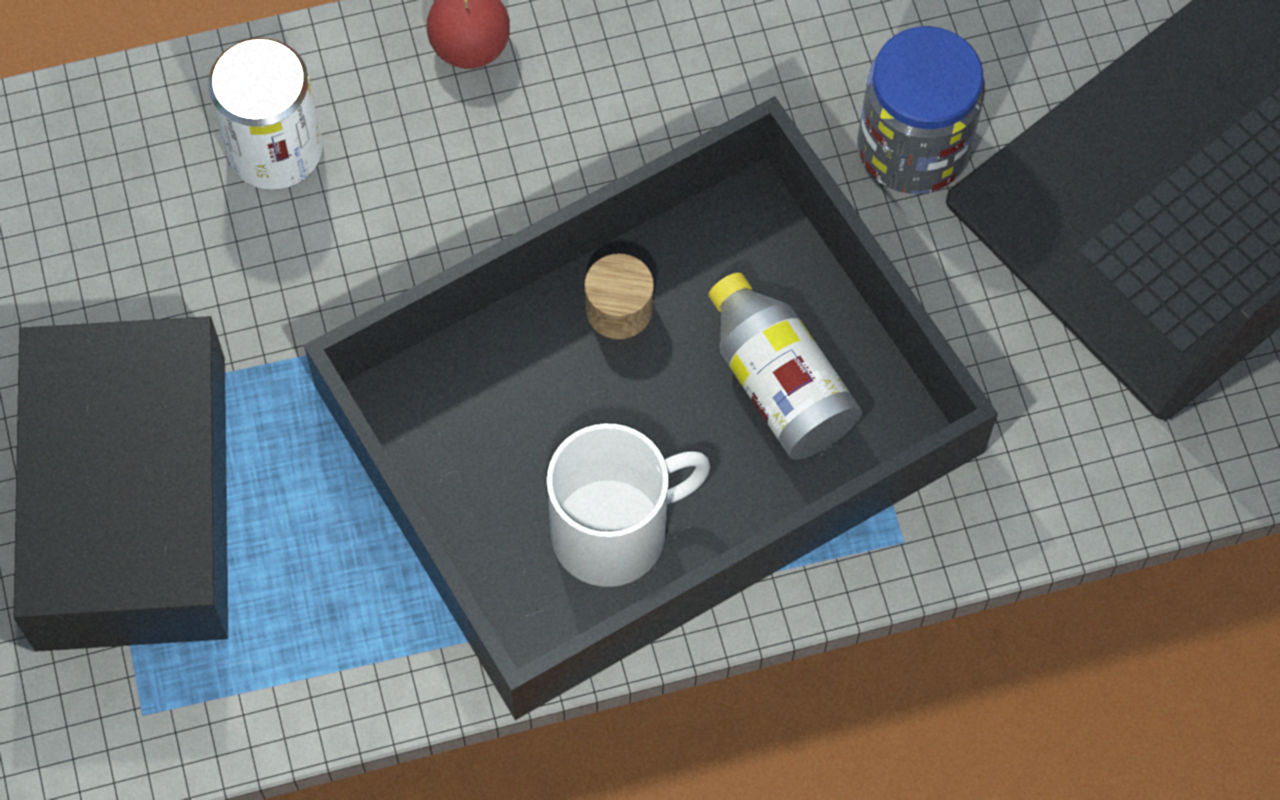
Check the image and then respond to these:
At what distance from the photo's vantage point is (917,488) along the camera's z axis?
78.50 inches

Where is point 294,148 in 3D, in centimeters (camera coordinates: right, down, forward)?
(-25.9, -18.8, 204.2)

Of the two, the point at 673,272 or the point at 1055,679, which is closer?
the point at 673,272

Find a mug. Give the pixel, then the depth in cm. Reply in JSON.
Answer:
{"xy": [613, 499], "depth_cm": 198.8}

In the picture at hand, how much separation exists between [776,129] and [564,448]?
0.319 metres

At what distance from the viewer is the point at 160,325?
1962 millimetres

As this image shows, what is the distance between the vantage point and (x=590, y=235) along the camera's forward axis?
204.5 centimetres

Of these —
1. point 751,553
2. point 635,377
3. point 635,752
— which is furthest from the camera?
point 635,752

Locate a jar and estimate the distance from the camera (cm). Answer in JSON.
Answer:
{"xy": [921, 110], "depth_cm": 199.2}

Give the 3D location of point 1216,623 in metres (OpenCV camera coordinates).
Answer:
(0.573, 0.222, 2.707)

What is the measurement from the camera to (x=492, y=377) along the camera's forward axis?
2.029 meters

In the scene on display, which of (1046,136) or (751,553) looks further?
(1046,136)

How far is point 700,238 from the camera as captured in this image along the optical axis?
207.5 centimetres

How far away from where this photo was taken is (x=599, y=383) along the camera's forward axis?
2.028m

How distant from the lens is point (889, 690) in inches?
105.40

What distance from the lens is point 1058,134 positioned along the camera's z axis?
2.103m

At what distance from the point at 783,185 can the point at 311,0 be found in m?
1.035

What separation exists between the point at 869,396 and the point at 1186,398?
231 millimetres

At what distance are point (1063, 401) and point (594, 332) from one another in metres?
0.354
